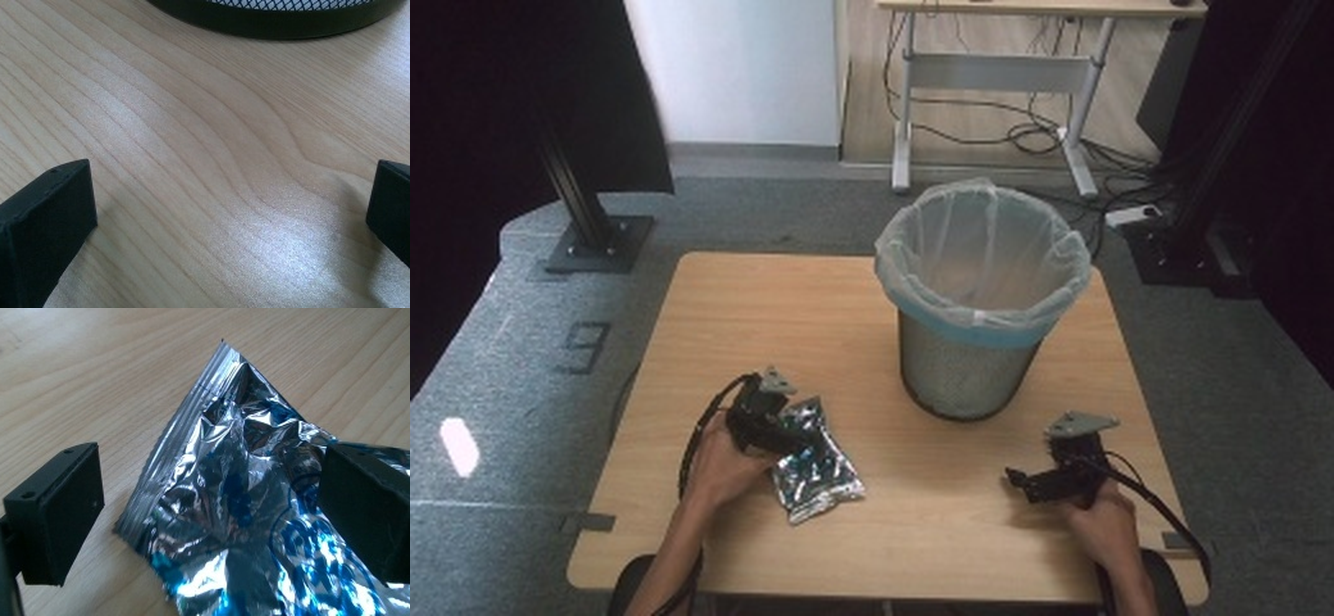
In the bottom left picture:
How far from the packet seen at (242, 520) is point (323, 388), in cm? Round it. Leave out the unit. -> 9
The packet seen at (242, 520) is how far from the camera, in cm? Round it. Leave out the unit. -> 10
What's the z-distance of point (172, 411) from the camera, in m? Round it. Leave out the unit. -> 0.14
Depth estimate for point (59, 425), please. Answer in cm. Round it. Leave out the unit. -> 13
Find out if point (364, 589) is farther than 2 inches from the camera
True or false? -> true
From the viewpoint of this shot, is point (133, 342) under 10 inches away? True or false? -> true
